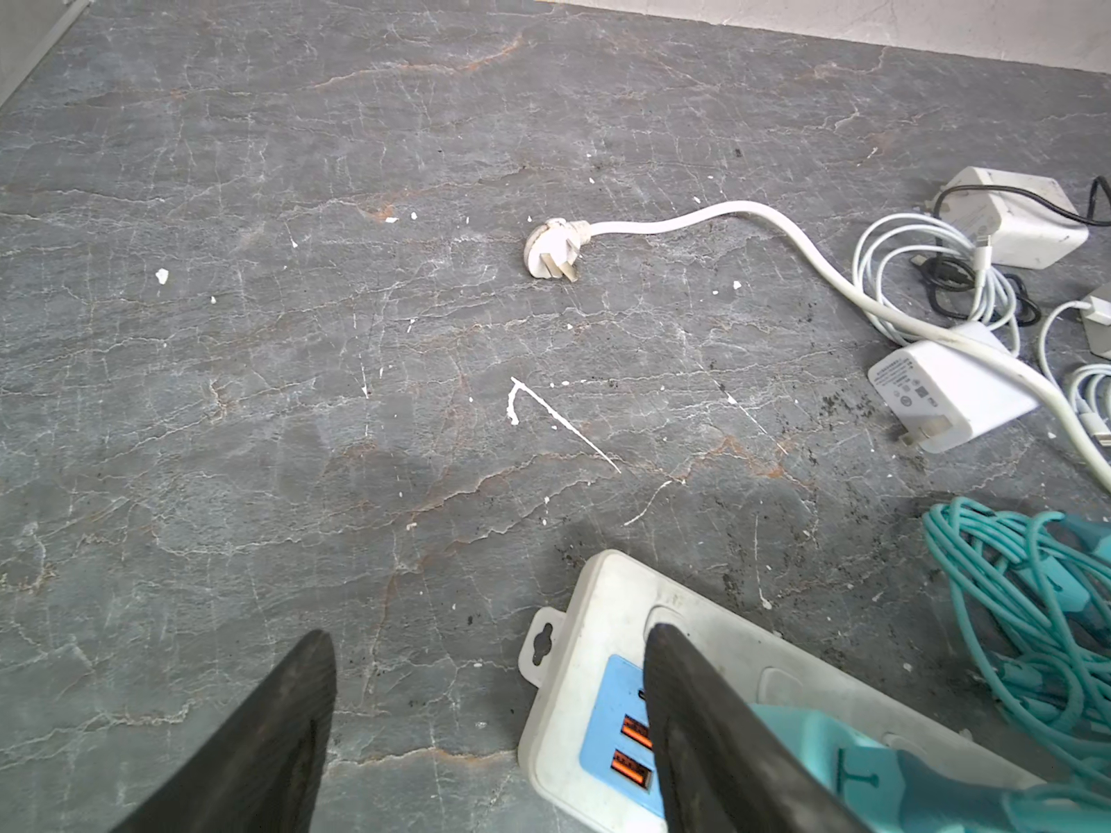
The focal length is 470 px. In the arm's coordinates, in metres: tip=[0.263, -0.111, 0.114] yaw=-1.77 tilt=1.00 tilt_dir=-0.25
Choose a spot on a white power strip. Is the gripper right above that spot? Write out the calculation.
White power strip: pixel (623, 600)
Spot straight below the gripper: (469, 676)
Error right in the image ≈ 0.056 m
Error up in the image ≈ 0.021 m
Image right, in the arm's axes = (cos(yaw), sin(yaw)) = (cos(-1.77), sin(-1.77)) = (-0.198, -0.980)
Image up, in the arm's axes = (-sin(yaw), cos(yaw)) = (0.980, -0.198)
Move = error right · image right + error up · image up = 0.056 · (-0.198, -0.980) + 0.021 · (0.980, -0.198) = (0.009, -0.059) m
Goal = tip + move = (0.263, -0.111) + (0.009, -0.059) = (0.272, -0.170) m
Distance to move = √(0.009² + (-0.059)²) = 0.060 m
Lined up (within 0.02 m)? 0.060 ≥ 0.02, so no
